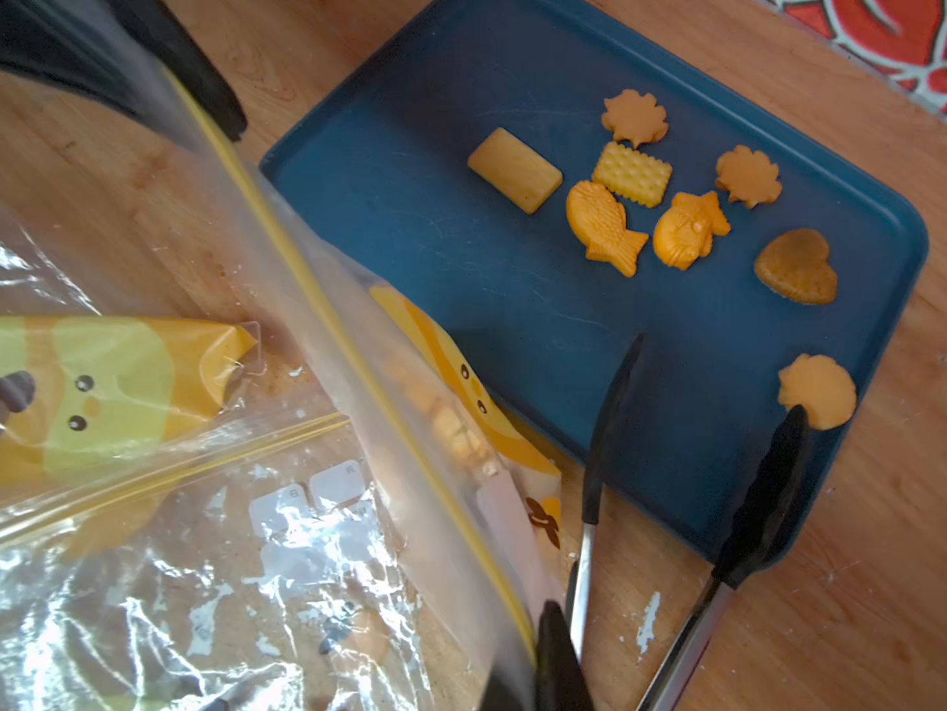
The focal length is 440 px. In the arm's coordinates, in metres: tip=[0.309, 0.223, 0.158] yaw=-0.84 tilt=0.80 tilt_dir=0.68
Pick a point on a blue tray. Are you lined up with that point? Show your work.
Blue tray: pixel (467, 270)
Where the gripper would land if lowered vertically: (523, 579)
Gap right in the picture: about -0.038 m
Gap up in the picture: about 0.167 m
Picture right, in the arm's axes = (cos(yaw), sin(yaw)) = (cos(-0.84), sin(-0.84)) = (0.667, -0.745)
Picture up, in the arm's axes = (-sin(yaw), cos(yaw)) = (0.745, 0.667)
Move = gap right * picture right + gap up * picture up = -0.038 * (0.667, -0.745) + 0.167 * (0.745, 0.667) = (0.099, 0.140) m
Goal = tip + move = (0.309, 0.223) + (0.099, 0.140) = (0.408, 0.363) m
Distance to move = sqrt(0.099^2 + 0.140^2) = 0.171 m
Lined up (within 0.02 m)? 0.171 >= 0.02, so no
